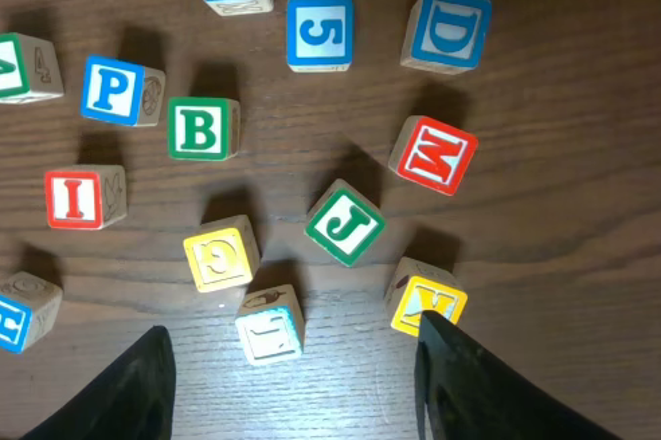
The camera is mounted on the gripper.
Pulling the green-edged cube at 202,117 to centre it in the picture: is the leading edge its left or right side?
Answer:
Right
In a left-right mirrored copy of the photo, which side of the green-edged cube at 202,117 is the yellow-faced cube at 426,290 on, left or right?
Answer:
Left
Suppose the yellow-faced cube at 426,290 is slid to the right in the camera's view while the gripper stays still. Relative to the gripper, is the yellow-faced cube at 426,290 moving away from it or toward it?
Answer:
Away from it
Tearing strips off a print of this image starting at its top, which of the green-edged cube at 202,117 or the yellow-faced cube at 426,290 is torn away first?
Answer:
The green-edged cube
